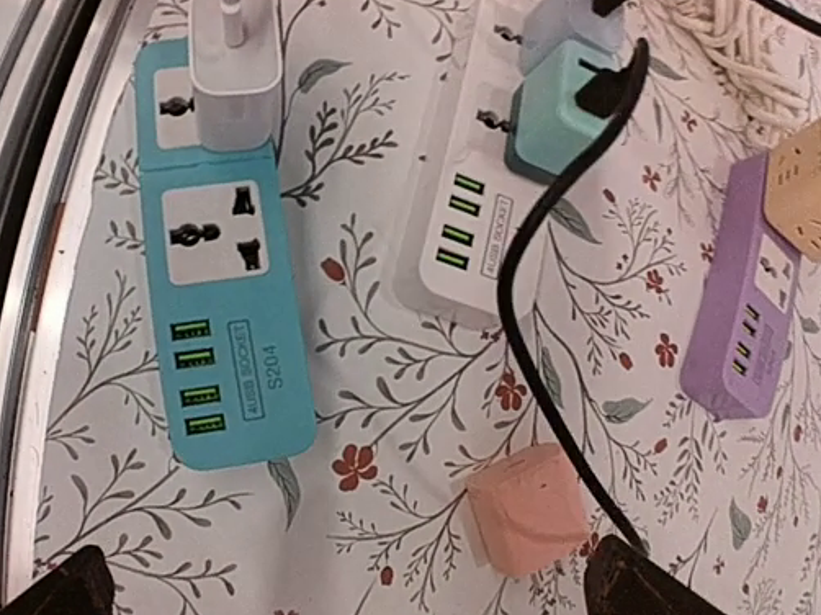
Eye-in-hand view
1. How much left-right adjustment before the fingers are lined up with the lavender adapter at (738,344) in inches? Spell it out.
right by eight inches
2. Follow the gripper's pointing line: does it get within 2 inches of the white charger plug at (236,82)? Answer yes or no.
no
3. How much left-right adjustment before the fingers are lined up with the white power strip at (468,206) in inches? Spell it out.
right by two inches
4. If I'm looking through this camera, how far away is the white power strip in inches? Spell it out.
eight inches
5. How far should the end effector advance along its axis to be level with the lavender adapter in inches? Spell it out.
five inches
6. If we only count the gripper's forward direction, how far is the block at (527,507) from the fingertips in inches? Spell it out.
three inches
